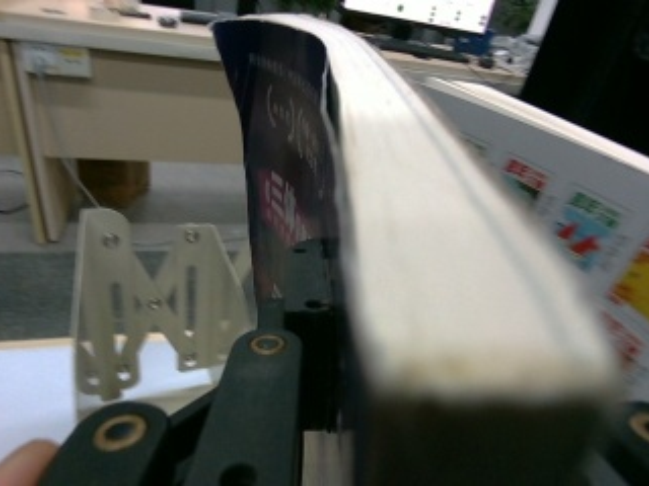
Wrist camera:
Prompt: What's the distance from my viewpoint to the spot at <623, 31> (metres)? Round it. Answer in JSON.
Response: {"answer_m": 1.22}

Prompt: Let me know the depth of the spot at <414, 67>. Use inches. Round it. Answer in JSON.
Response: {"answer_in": 59}

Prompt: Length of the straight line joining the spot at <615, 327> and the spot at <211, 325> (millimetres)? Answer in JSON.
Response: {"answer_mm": 248}

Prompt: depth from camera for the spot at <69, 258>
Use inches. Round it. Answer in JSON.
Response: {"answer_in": 58}

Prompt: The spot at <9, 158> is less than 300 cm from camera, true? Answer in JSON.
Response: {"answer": true}

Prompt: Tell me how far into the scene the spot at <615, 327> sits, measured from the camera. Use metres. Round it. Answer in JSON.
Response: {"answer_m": 0.18}

